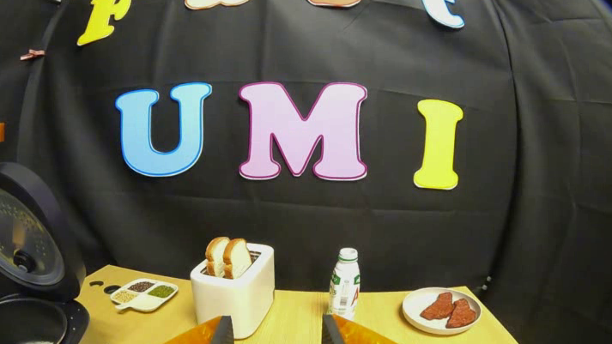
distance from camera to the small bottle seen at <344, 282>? 51.6cm
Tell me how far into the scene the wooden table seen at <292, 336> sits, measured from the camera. 48.0cm
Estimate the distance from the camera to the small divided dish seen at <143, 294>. 54.9cm
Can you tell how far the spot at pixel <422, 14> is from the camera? 77.2cm
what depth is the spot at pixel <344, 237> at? 78.7cm
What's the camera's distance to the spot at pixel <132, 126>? 72.4cm
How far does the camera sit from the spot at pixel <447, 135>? 78.5cm
